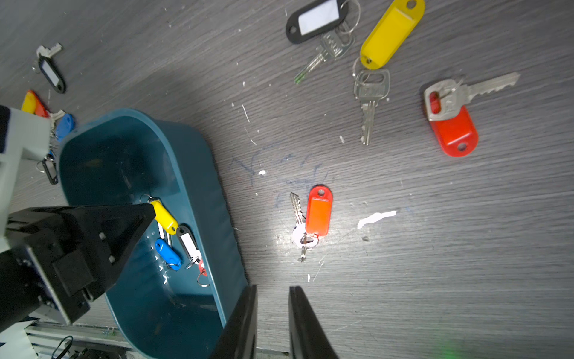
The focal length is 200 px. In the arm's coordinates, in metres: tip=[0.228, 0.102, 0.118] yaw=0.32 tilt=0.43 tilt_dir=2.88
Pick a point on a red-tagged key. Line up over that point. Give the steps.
Red-tagged key: at (318, 211)
Spot straight below the gripper: (320, 212)
Error right in the image ≈ -0.002 m
Error up in the image ≈ 0.001 m
Image right, in the arm's axes = (cos(yaw), sin(yaw)) = (cos(0.32), sin(0.32)) = (0.949, 0.315)
Image up, in the arm's axes = (-sin(yaw), cos(yaw)) = (-0.315, 0.949)
Move = error right × image right + error up × image up = -0.002 × (0.949, 0.315) + 0.001 × (-0.315, 0.949) = (-0.002, 0.000) m
Target = tip + move = (0.228, 0.102) + (-0.002, 0.000) = (0.226, 0.102) m
Distance to move = √((-0.002)² + 0.000²) = 0.002 m
Lined up before the move (within 0.02 m)? 0.002 < 0.02, so yes
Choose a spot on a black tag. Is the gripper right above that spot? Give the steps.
Black tag: at (187, 243)
Spot straight below the gripper: (320, 212)
Error right in the image ≈ -0.161 m
Error up in the image ≈ -0.058 m
Image right, in the arm's axes = (cos(yaw), sin(yaw)) = (cos(0.32), sin(0.32)) = (0.949, 0.315)
Image up, in the arm's axes = (-sin(yaw), cos(yaw)) = (-0.315, 0.949)
Move = error right × image right + error up × image up = -0.161 × (0.949, 0.315) + (-0.058) × (-0.315, 0.949) = (-0.135, -0.106) m
Target = tip + move = (0.228, 0.102) + (-0.135, -0.106) = (0.093, -0.004) m
Distance to move = √((-0.135)² + (-0.106)²) = 0.172 m
Lined up (within 0.02 m)? 0.172 ≥ 0.02, so no
